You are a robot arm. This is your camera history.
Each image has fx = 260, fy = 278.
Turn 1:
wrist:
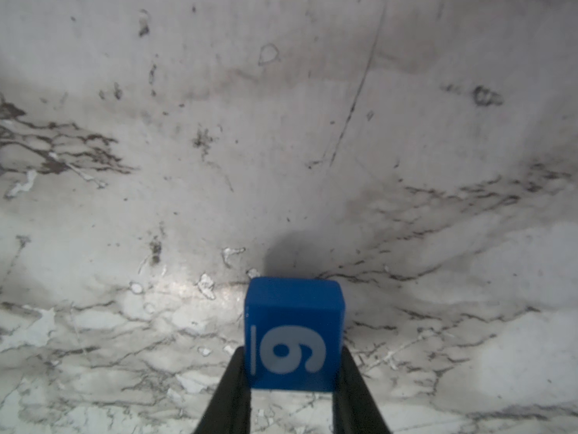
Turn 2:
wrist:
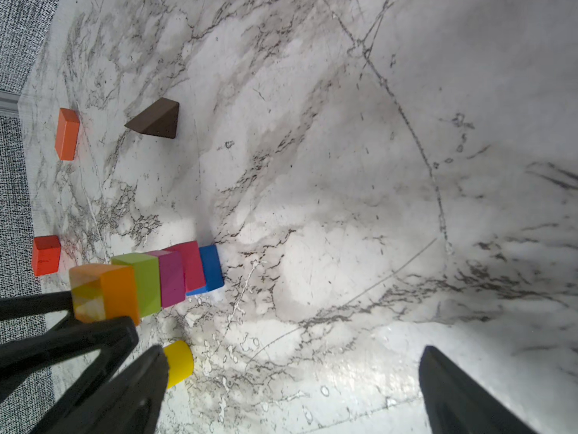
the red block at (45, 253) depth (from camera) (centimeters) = 44
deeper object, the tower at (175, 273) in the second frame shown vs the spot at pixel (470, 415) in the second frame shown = tower at (175, 273) in the second frame shown
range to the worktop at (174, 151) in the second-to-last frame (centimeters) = 8
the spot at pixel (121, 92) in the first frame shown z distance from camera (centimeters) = 8
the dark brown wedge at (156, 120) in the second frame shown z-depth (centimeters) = 20
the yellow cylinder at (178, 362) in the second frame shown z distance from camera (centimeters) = 22
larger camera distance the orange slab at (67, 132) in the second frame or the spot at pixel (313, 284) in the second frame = orange slab at (67, 132) in the second frame
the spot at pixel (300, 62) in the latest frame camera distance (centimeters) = 14
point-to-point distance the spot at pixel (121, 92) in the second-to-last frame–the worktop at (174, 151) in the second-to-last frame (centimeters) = 2
